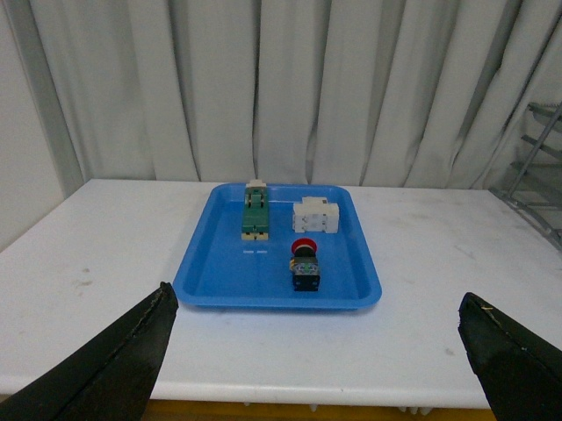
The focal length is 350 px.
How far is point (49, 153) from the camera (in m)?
0.65
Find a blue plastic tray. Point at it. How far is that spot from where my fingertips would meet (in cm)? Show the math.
Where the fingertips would meet: at (311, 289), depth ≈ 10.2 cm
Blue plastic tray: at (226, 271), depth ≈ 51.5 cm
Ahead = object depth − fingertip depth = 51.5 − 10.2 = 41.3 cm
Right of the fingertips ≈ -8.8 cm
Down from the fingertips ≈ 6.0 cm
Total distance = √(ahead² + right² + down²) = √(41.3² + (-8.8)² + 6.0²) = 42.7 cm
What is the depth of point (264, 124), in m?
0.67
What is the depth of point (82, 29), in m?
0.58
